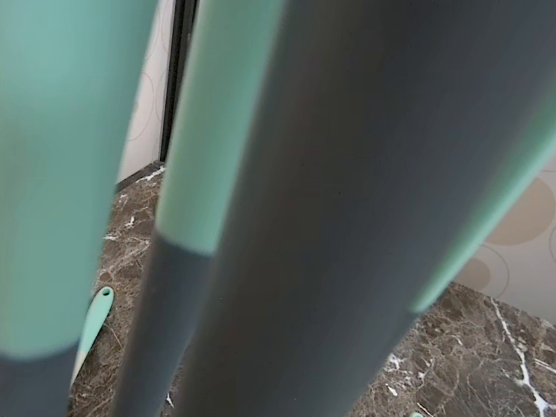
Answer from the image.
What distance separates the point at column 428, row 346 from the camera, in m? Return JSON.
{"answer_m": 0.561}

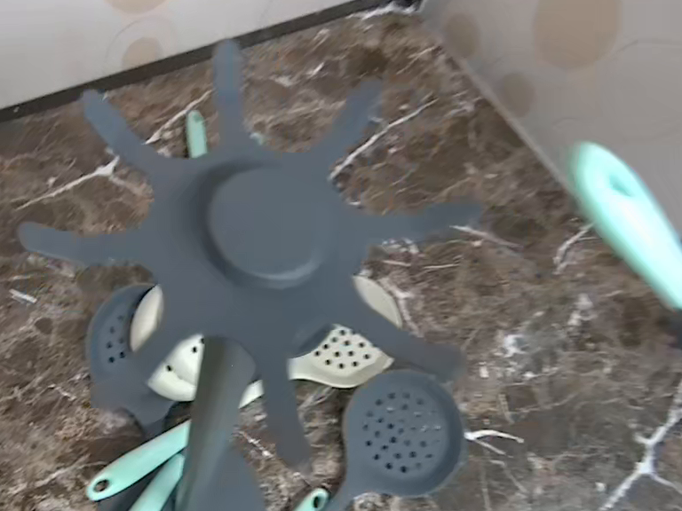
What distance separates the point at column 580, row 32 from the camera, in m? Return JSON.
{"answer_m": 0.822}

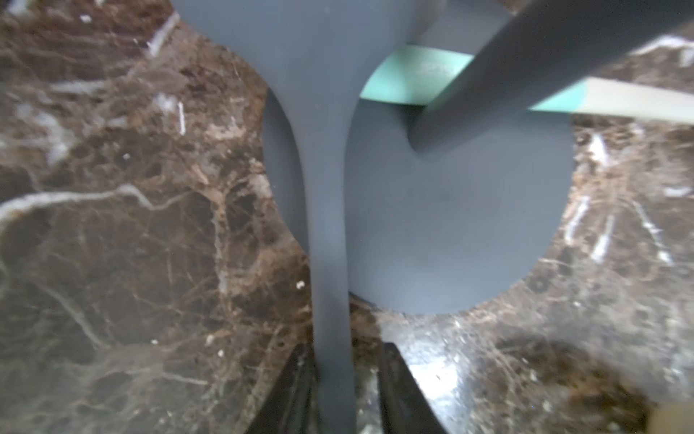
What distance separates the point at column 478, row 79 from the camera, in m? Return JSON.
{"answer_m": 0.063}

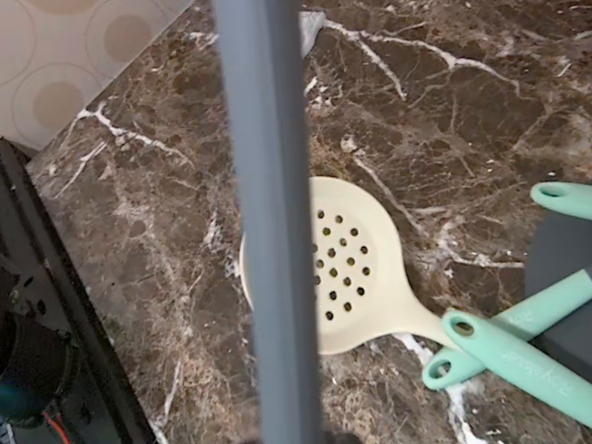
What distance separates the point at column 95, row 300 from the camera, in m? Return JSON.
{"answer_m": 0.496}

